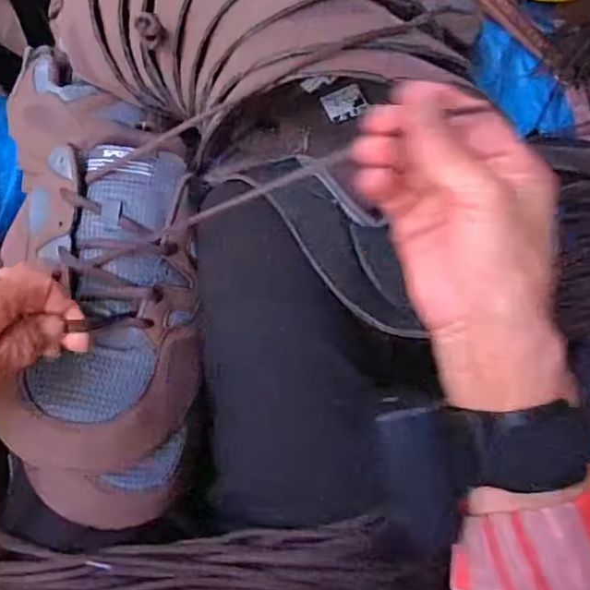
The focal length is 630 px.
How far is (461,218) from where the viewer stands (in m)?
0.289

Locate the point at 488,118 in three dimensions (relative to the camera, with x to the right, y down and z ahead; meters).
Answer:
(0.087, -0.082, 0.295)

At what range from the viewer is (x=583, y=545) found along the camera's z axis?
285 mm

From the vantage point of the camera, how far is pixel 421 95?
0.288 m

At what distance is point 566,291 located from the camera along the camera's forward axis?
0.828 metres

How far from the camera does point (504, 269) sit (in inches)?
11.05

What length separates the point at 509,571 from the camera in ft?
0.976

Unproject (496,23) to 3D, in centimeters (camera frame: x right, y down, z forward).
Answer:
(26.5, -36.7, 85.9)

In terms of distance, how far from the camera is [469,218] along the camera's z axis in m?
0.286

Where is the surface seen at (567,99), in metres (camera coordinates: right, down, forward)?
(0.359, -0.265, 0.872)

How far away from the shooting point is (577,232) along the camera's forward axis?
814 millimetres

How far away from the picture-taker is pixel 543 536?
286mm
